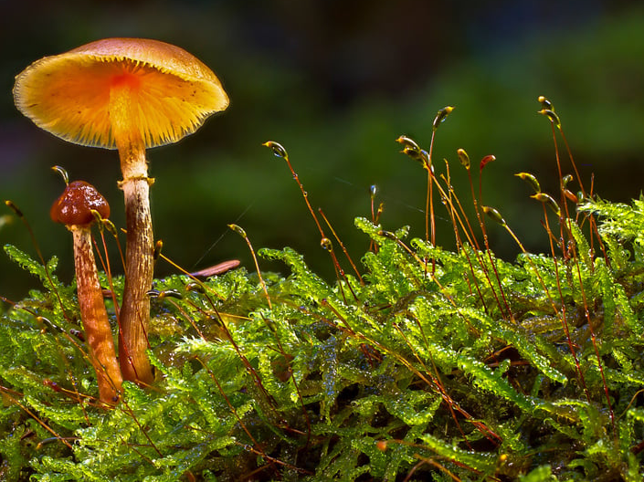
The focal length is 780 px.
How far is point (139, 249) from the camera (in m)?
0.101
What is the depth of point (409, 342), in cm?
8.2
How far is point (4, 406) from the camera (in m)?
0.097
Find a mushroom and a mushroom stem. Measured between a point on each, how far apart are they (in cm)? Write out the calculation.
Mushroom: pixel (124, 122), depth: about 10.6 cm
Mushroom stem: pixel (135, 235), depth: about 10.3 cm
Offset in the image plane: about 1.5 cm
Depth offset = 10.6 - 10.3 = 0.3 cm
Total distance = sqrt(offset in the image plane^2 + depth offset^2) = sqrt(1.5^2 + 0.3^2) = 1.5 cm
